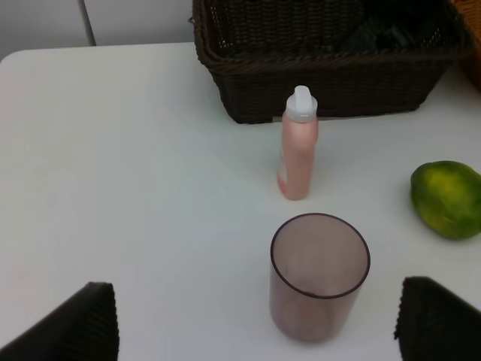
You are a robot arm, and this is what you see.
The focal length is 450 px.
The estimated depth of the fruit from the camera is 41 cm.
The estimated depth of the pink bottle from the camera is 41 cm.
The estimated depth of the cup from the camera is 37 cm.
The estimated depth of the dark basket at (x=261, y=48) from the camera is 62 cm.
